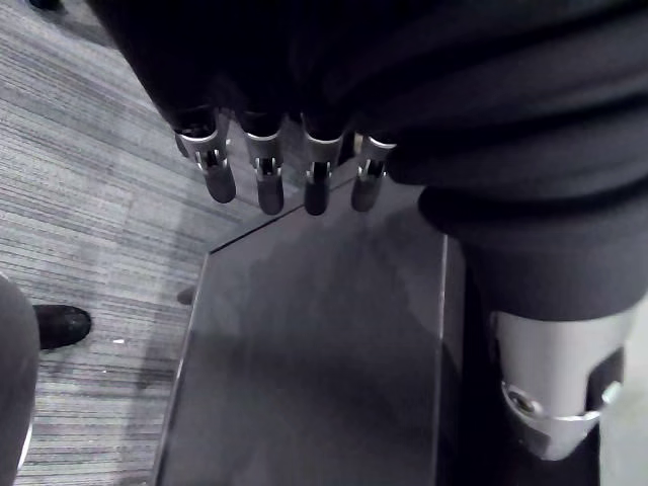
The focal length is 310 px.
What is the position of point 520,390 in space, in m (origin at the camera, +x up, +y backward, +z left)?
(-0.036, -0.080, -0.049)

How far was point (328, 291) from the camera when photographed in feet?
0.658

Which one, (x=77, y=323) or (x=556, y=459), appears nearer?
(x=556, y=459)

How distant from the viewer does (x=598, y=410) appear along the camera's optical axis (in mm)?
75

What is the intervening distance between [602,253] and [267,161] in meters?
0.132

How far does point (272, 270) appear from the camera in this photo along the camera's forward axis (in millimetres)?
264

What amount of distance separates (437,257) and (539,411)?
0.251 feet

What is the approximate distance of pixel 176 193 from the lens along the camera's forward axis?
24.17 inches

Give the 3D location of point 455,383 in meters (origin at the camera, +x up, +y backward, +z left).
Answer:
(-0.052, -0.123, -0.050)

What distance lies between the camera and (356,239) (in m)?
0.193

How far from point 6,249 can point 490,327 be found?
663 mm

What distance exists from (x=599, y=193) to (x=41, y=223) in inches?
26.67

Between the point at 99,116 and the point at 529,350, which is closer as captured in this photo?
the point at 529,350

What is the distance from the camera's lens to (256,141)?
0.138 metres

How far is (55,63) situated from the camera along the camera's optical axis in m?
0.525

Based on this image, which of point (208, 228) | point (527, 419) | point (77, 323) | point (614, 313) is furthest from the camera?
point (208, 228)

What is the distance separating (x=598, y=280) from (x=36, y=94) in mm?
754

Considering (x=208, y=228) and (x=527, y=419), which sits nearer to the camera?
(x=527, y=419)

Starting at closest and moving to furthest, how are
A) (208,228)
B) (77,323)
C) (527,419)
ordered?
(527,419)
(77,323)
(208,228)

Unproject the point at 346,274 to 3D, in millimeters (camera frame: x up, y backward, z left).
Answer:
(-14, -192, -10)

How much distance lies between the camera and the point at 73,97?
1.753 feet

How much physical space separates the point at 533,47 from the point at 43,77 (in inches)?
29.54

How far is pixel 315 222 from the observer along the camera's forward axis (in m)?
0.234
